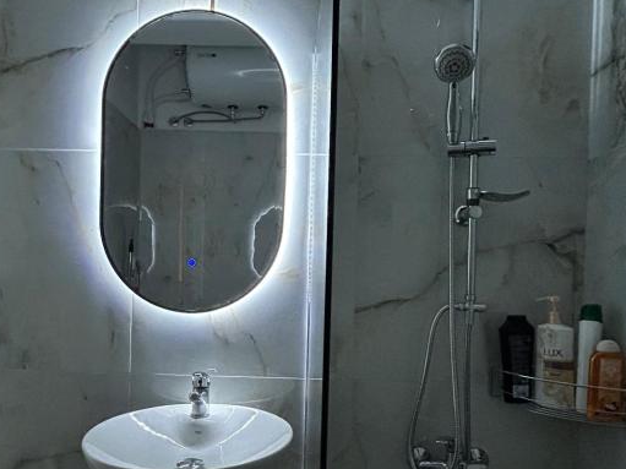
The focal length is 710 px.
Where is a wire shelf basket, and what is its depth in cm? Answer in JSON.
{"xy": [571, 412], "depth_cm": 144.0}
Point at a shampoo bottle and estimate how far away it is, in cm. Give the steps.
Pixel: (554, 360)
Edge pixels: (553, 296), (555, 407)
Apparent span = sqrt((555 - 553)^2 + (407 - 296)^2) = 111 px
Physical span: about 22.3 cm
Distance = focal length * physical span / apparent span = 710 * 22.3 / 111 = 142.6 cm
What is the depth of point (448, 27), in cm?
150.2
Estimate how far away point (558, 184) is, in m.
1.449
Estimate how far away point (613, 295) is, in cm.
141.2
